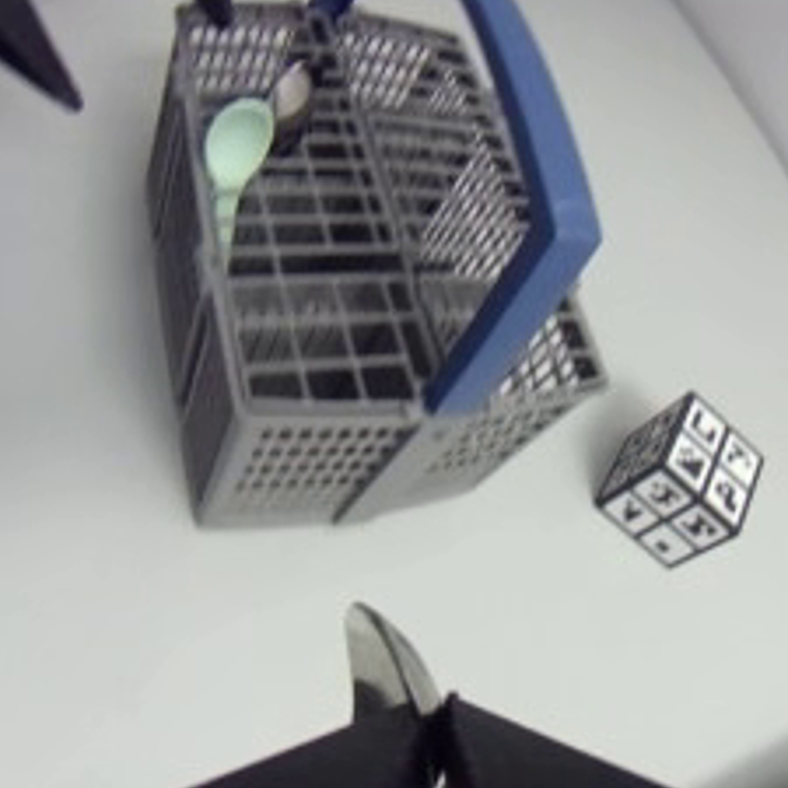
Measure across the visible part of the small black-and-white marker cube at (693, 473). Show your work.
Actual span ≈ 8.4 cm
Edge pixels: (634, 540), (735, 428)
Apparent span = sqrt((735 - 634)^2 + (540 - 428)^2) = 151 px
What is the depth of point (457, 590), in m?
0.384
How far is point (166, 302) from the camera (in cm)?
35.4
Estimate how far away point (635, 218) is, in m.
0.552
